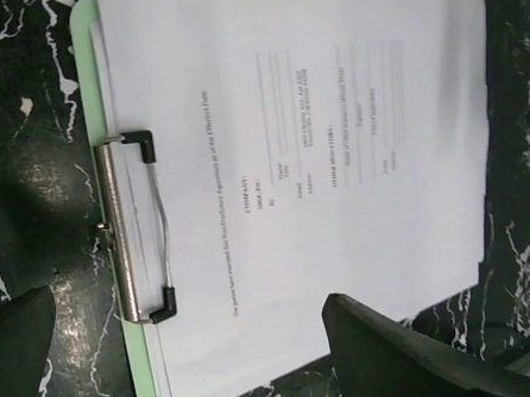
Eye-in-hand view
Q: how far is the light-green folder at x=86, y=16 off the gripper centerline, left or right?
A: Roughly 4.9 centimetres left for the light-green folder at x=86, y=16.
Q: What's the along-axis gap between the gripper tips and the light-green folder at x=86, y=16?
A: 12.9 centimetres in the pointing direction.
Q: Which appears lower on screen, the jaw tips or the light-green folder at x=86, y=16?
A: In the camera image, the jaw tips appear lower than the light-green folder at x=86, y=16.
